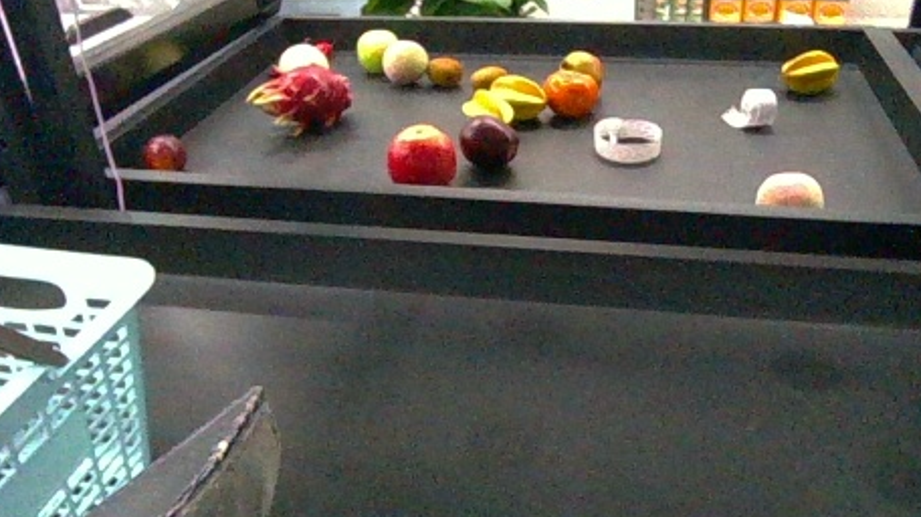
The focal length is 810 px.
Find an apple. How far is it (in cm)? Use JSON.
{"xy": [421, 152], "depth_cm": 107.3}
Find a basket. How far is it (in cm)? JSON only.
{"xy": [3, 449], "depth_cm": 45.9}
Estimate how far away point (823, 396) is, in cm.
73.1
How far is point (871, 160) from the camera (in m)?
1.140
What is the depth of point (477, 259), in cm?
86.0
